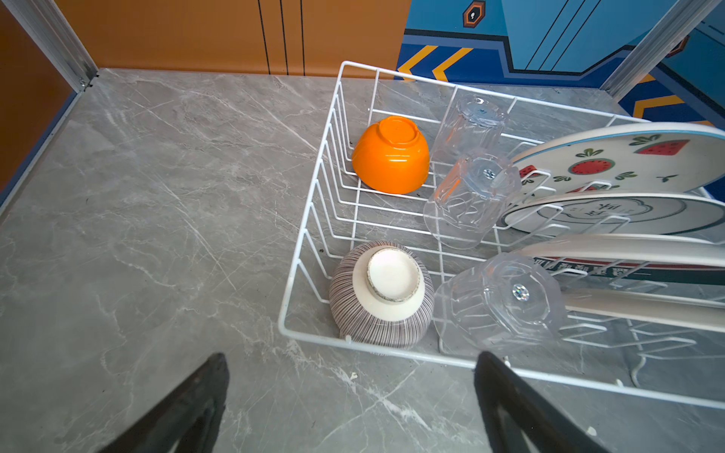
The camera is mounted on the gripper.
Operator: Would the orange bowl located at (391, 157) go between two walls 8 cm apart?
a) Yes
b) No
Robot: b
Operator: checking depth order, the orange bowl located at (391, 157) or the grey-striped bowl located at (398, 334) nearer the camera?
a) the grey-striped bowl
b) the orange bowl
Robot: a
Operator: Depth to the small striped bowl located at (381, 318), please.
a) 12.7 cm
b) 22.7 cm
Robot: b
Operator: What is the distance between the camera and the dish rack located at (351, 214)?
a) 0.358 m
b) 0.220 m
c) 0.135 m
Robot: a
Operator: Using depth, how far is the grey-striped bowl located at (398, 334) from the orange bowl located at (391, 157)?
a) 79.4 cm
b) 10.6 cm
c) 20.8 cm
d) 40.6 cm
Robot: c
